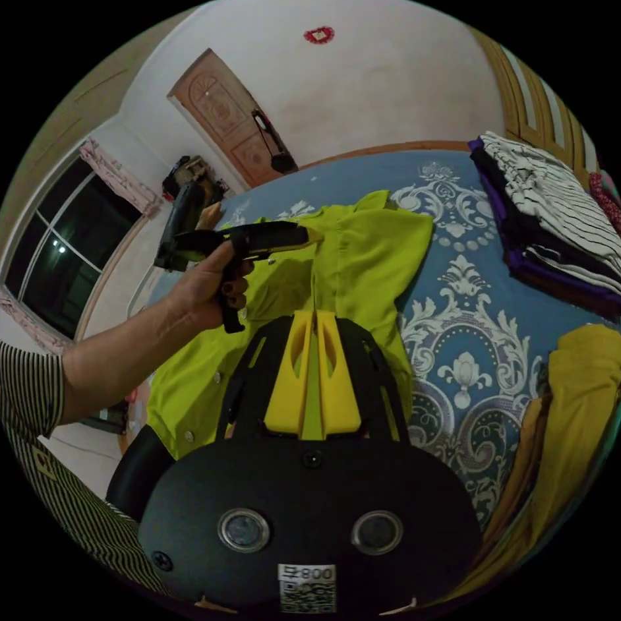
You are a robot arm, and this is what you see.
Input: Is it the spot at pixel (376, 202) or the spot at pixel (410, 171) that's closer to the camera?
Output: the spot at pixel (376, 202)
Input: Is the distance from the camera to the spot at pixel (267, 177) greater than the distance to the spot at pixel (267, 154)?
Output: yes
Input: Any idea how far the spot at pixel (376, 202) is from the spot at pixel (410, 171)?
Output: about 27.4cm
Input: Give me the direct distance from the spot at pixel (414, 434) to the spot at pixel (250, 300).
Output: about 41.8cm
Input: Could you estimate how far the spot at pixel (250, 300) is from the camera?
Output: about 43.5cm
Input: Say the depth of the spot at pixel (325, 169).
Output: about 66.7cm
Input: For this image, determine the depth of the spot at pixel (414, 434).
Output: about 17.6cm
